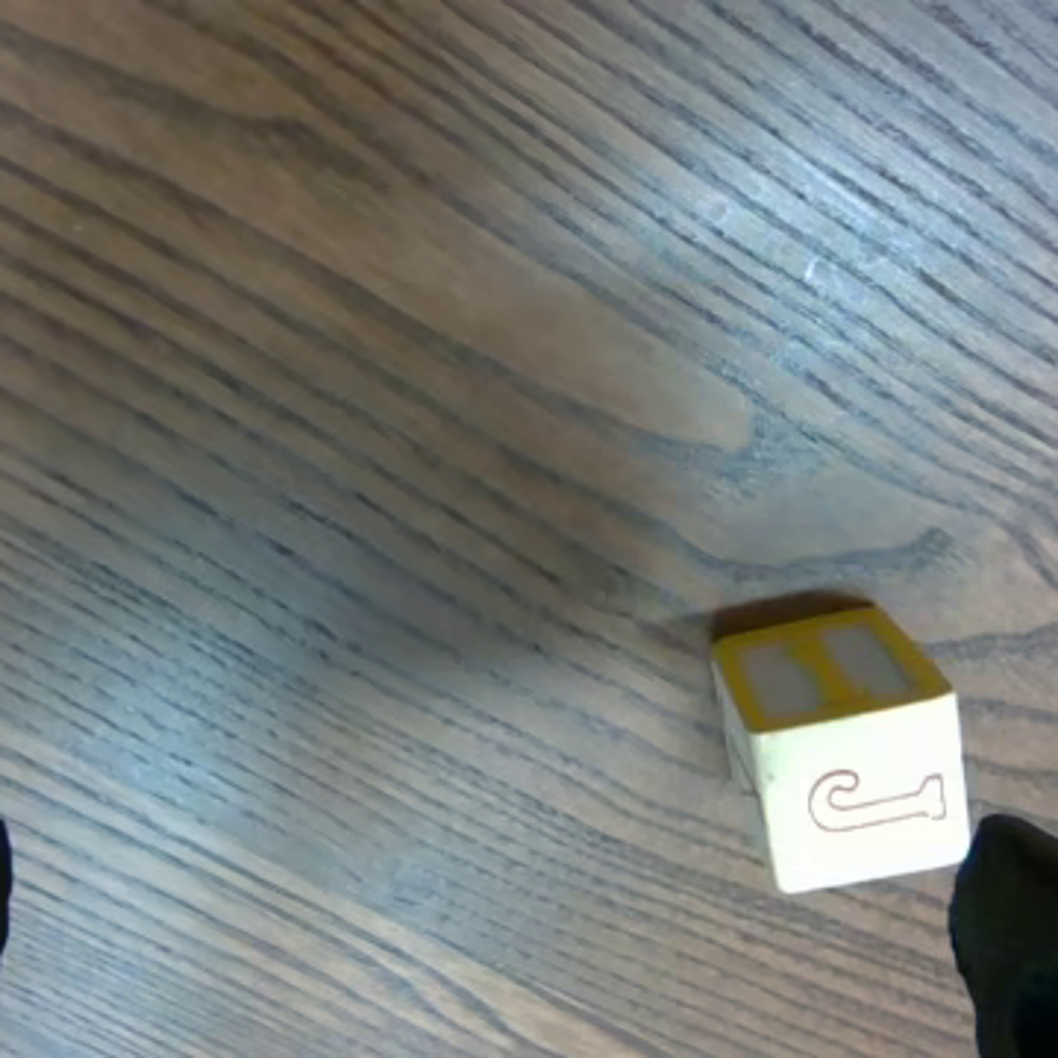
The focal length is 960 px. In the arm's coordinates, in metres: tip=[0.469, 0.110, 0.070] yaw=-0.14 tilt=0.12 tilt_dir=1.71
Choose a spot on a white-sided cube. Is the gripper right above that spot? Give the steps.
White-sided cube: pixel (841, 724)
Where the gripper would land: (454, 582)
Offset right in the picture ≈ 0.057 m
Offset up in the picture ≈ -0.008 m
Picture right, in the arm's axes = (cos(yaw), sin(yaw)) = (cos(-0.14), sin(-0.14)) = (0.990, -0.140)
Picture up, in the arm's axes = (-sin(yaw), cos(yaw)) = (0.140, 0.990)
Move = offset right × picture right + offset up × picture up = 0.057 × (0.990, -0.140) + (-0.008) × (0.140, 0.990) = (0.055, -0.016) m
Goal = tip + move = (0.469, 0.110) + (0.055, -0.016) = (0.524, 0.094) m
Distance to move = √(0.055² + (-0.016)²) = 0.057 m
Lined up (within 0.02 m)? 0.057 ≥ 0.02, so no
